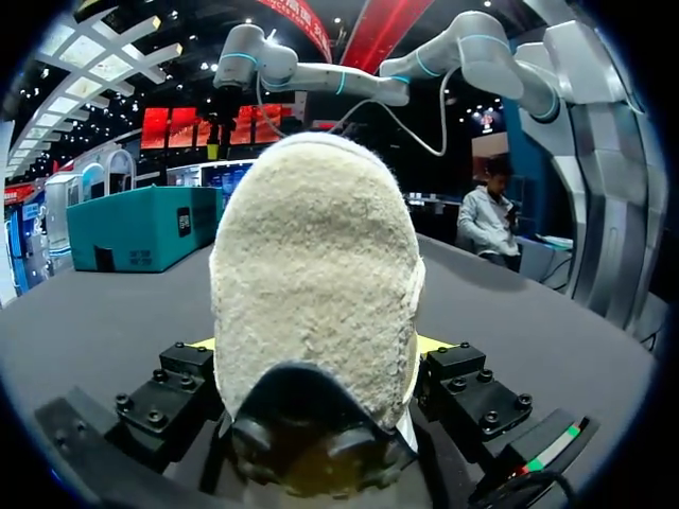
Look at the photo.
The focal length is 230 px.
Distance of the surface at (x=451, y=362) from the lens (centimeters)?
Around 6.3 centimetres
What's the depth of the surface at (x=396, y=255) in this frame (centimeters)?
Around 6.0 centimetres
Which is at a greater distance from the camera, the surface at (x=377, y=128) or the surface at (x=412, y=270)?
The surface at (x=377, y=128)
